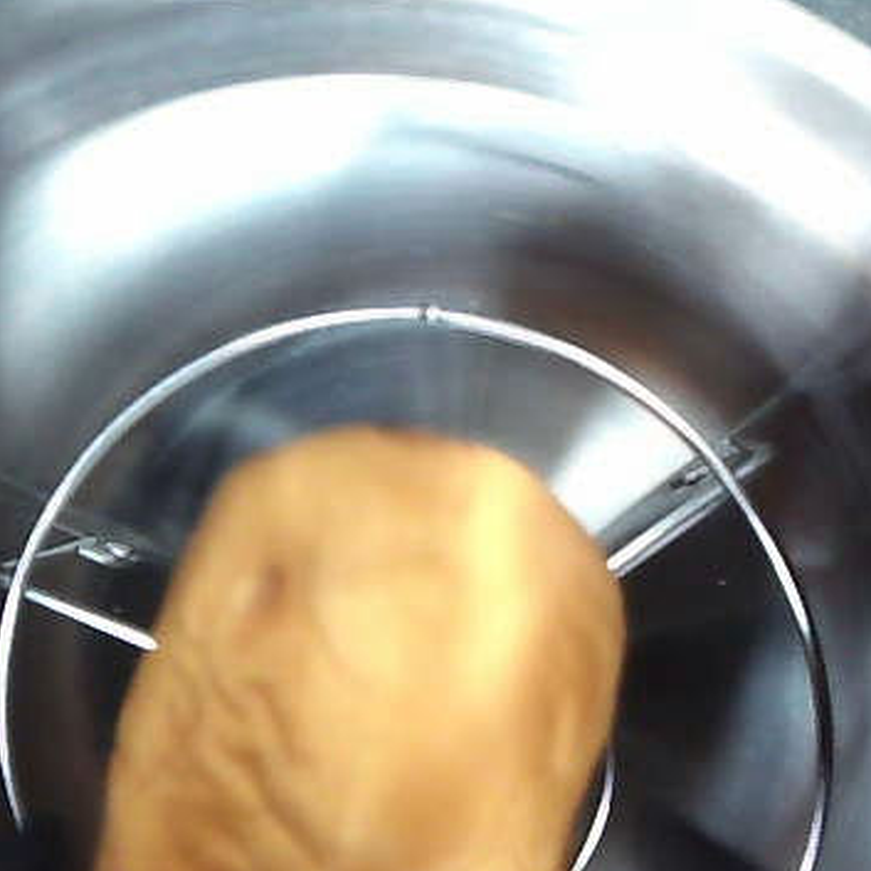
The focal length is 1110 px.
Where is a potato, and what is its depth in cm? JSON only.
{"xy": [366, 726], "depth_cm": 9.5}
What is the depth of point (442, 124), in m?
0.132
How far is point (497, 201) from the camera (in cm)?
13.8
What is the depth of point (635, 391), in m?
0.147
